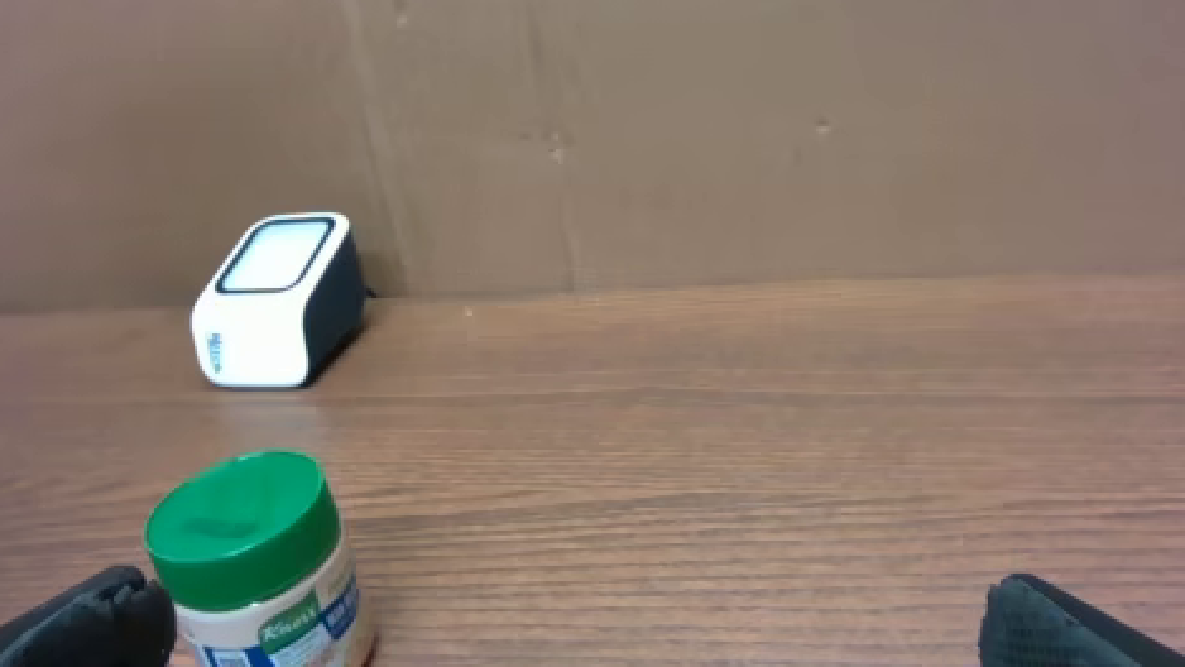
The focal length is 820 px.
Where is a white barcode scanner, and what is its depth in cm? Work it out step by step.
Pixel: (276, 319)
Edge pixels: (198, 300), (365, 300)
Apparent size = 365 - 198 = 167 px
Actual size ≈ 11.8 cm
Distance from the camera = focal length · actual size / apparent size = 820 · 11.8 / 167 = 57.9 cm
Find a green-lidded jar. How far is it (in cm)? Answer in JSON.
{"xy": [241, 531], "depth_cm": 29.0}
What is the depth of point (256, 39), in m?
0.637
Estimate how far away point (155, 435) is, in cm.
53.8
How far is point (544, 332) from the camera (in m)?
0.605
